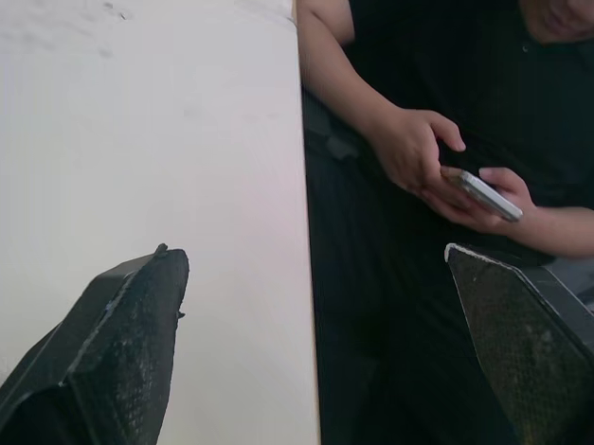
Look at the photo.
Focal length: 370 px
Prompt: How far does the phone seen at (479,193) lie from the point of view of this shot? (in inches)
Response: 15.8

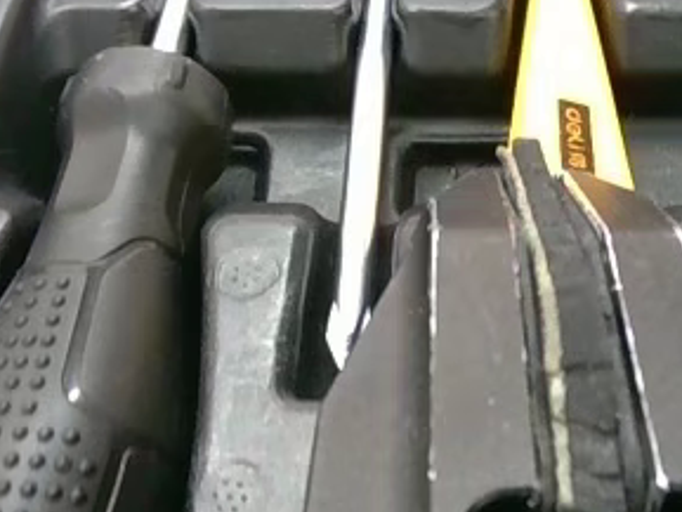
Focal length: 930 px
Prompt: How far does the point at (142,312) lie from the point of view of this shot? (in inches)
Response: 4.0

